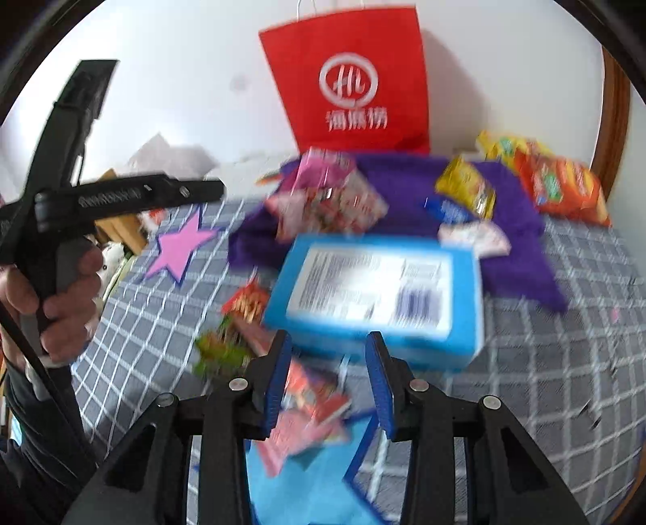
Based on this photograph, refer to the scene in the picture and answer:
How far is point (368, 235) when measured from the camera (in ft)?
0.92

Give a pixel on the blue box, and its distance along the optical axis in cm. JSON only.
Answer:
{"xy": [376, 299], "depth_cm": 16.4}

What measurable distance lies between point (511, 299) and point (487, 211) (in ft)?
0.41

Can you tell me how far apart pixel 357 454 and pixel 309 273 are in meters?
0.14

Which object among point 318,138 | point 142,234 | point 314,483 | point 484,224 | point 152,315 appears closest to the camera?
point 314,483

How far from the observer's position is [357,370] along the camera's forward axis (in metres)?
0.19

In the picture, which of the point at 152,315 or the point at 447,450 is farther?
the point at 152,315

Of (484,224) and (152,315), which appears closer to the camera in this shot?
(484,224)

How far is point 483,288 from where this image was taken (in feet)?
0.67

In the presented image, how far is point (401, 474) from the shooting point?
0.13m

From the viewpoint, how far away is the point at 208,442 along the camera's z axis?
51 millimetres

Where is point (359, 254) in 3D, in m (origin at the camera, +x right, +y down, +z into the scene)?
(0.024, -0.016, 0.191)

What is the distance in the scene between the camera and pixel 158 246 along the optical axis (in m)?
0.38

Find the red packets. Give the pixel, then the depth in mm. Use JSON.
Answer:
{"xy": [304, 420], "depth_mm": 154}

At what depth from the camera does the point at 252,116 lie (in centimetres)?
44.9

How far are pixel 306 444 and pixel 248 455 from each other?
2.29 inches

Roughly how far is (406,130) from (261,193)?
26.0 centimetres

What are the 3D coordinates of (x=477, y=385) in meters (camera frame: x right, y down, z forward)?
(0.119, 0.089, 0.157)

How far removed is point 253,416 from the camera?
69mm
